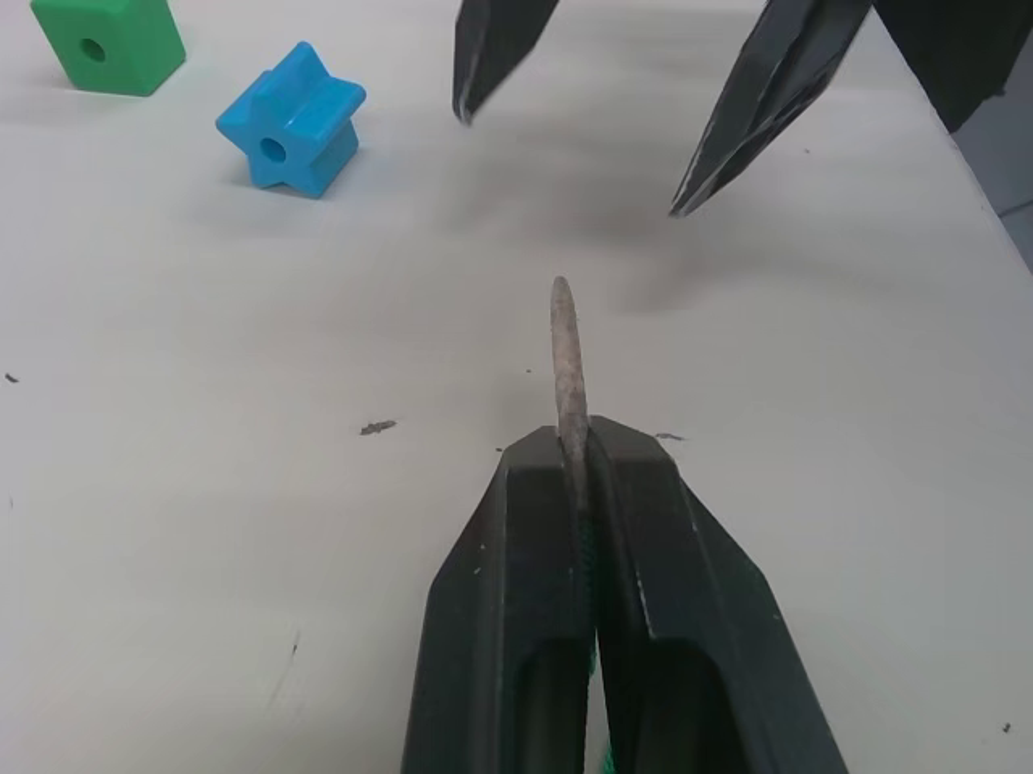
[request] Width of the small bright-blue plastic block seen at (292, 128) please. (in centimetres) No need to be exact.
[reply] Maybe 4 cm.
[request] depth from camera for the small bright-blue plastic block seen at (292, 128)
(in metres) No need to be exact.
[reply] It's about 0.17 m away.
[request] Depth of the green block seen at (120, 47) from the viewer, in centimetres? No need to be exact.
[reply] 21 cm, roughly.
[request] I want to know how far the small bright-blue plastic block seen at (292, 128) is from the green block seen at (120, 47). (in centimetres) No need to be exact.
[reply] They're about 9 cm apart.
